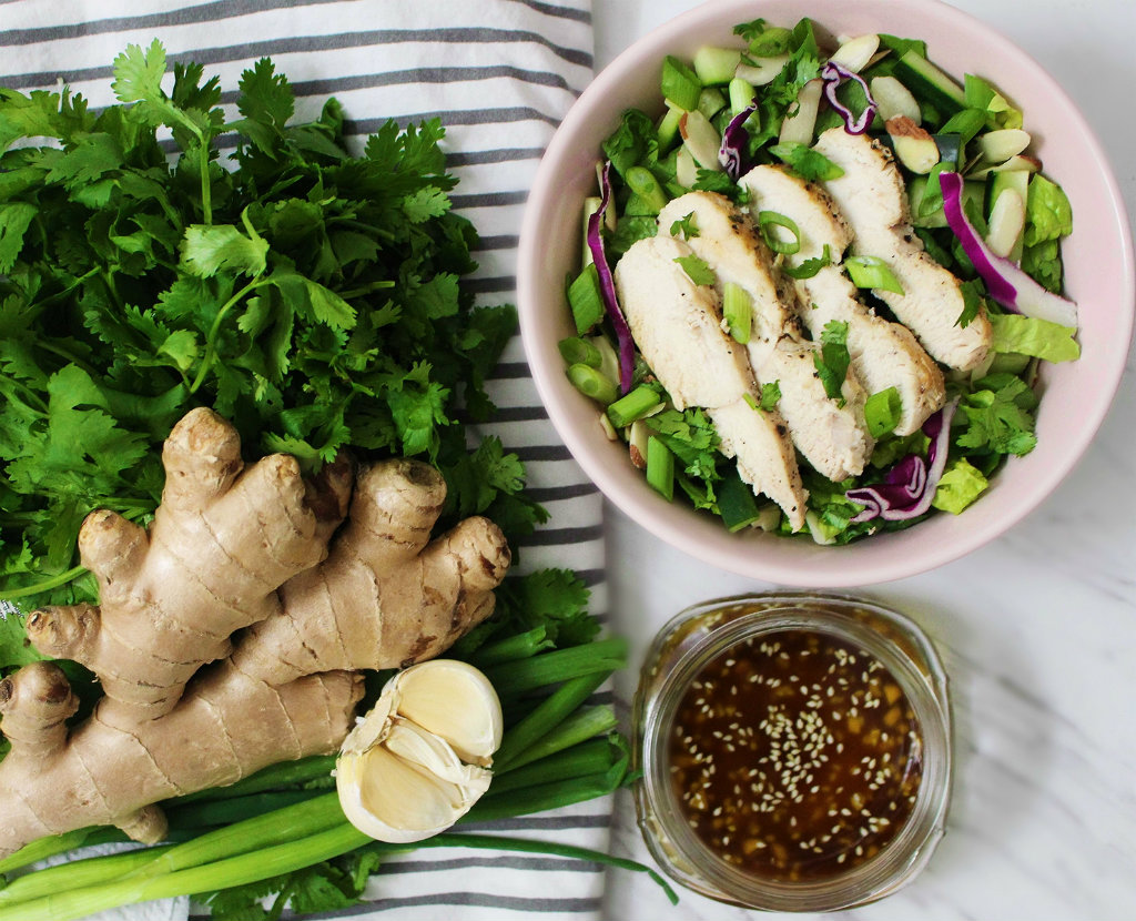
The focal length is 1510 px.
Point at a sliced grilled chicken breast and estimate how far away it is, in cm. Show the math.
Pixel: (706, 366)
Opposite edges: (630, 248), (803, 525)
Size in the image = √((803 - 630)² + (525 - 248)²) = 327 px
True size ≈ 7.5 cm
Depth = focal length × true size / size in the image = 1510 × 7.5 / 327 = 34.6 cm
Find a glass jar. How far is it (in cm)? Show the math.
Pixel: (768, 748)
Opposite edges: (641, 674), (943, 826)
Size in the image = √((943 - 641)² + (826 - 674)²) = 338 px
True size ≈ 9.0 cm
Depth = focal length × true size / size in the image = 1510 × 9.0 / 338 = 40.2 cm
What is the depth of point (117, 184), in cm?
33.9
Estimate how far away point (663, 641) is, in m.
0.402
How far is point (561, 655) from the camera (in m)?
0.387
